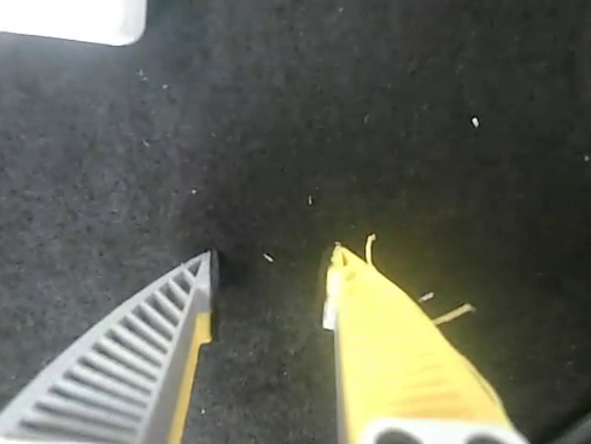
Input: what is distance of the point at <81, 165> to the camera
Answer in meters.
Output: That's 0.132 meters.
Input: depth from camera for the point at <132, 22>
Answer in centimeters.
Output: Maybe 11.5 centimeters.
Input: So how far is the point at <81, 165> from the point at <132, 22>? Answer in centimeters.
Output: ~3.8 centimeters
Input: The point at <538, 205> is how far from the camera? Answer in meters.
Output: I'd estimate 0.132 meters.
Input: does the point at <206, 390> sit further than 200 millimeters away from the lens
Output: Nope.
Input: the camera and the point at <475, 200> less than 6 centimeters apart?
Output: Nope.
